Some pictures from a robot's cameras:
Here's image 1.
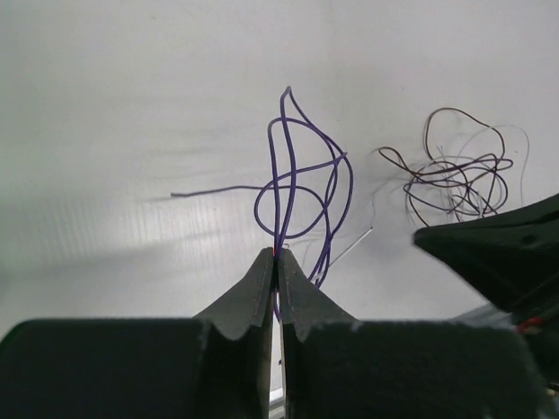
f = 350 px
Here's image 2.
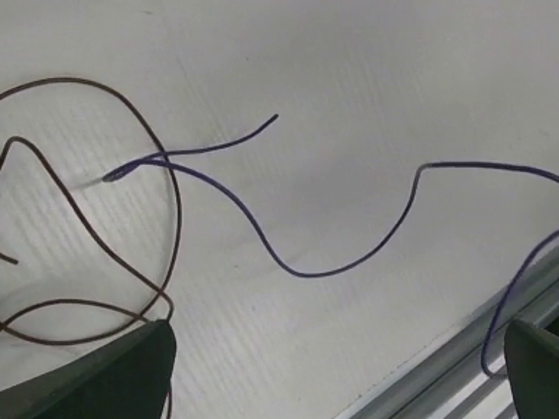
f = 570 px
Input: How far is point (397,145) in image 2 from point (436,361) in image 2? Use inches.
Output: Going straight from point (397,145) in image 2 to point (436,361) in image 2 covers 5.5 inches.
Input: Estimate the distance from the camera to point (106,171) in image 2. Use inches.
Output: From where the picture was taken, point (106,171) in image 2 is about 10.0 inches away.
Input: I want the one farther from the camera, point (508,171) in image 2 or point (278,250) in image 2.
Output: Comparing point (508,171) in image 2 with point (278,250) in image 2, the object at greater depth is point (508,171) in image 2.
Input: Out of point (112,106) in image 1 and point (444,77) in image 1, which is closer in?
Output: Between point (112,106) in image 1 and point (444,77) in image 1, the one more in the foreground is point (112,106) in image 1.
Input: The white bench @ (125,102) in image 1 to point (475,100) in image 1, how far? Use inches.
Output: A string stretched from the white bench @ (125,102) in image 1 to point (475,100) in image 1 would measure 16.0 inches.
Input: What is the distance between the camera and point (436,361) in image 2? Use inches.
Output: The scene depth at point (436,361) in image 2 is 13.7 inches.
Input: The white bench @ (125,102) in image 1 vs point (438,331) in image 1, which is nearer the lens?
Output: Measured from the camera, the closer of the white bench @ (125,102) in image 1 and point (438,331) in image 1 is point (438,331) in image 1.
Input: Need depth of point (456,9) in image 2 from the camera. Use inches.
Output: Relative to the camera, point (456,9) in image 2 sits at a depth of 14.1 inches.
